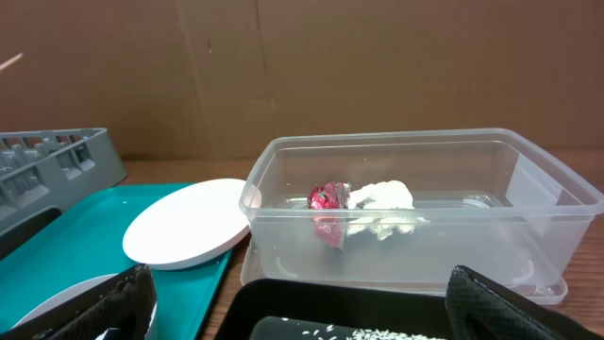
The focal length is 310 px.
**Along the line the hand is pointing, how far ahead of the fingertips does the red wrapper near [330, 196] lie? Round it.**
28cm from the fingertips.

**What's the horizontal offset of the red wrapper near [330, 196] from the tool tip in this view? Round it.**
Roughly 4cm to the right for the red wrapper near [330, 196].

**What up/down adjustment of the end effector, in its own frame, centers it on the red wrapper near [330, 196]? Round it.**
The TCP, moving up or down in the gripper's frame to center on the red wrapper near [330, 196], needs to go 13cm down.

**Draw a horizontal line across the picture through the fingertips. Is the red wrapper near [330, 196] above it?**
Yes.

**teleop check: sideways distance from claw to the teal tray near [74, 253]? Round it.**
About 31cm to the left, I think.

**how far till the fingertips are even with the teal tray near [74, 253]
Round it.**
About 25cm along the axis.

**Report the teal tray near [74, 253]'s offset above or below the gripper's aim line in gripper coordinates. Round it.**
The up/down offset of the teal tray near [74, 253] from the tool axis, in the tool frame, is 20cm down.

